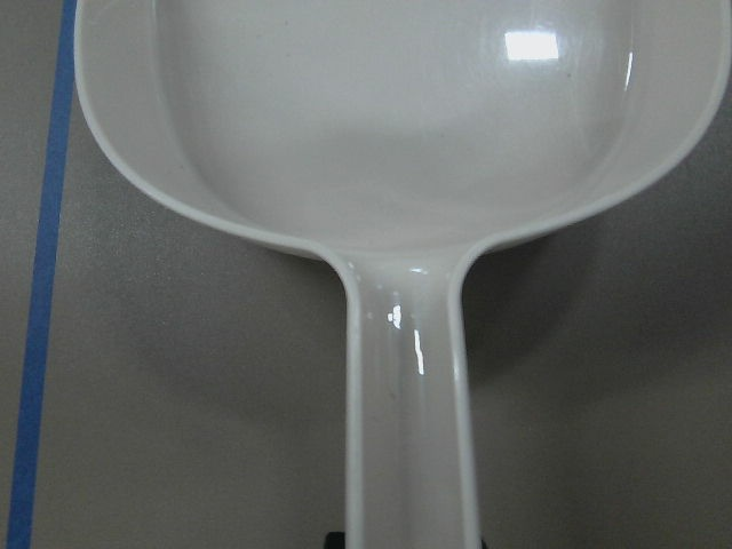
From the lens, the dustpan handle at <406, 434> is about 0.126 m away.
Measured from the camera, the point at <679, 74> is 0.178 m away.
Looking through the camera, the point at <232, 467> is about 0.206 m away.
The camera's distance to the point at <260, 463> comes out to 0.206 m.
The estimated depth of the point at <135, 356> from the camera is 0.221 m.
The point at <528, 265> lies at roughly 0.217 m from the camera.
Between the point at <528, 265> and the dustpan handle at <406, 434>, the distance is 0.115 m.
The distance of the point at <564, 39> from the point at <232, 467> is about 0.218 m.
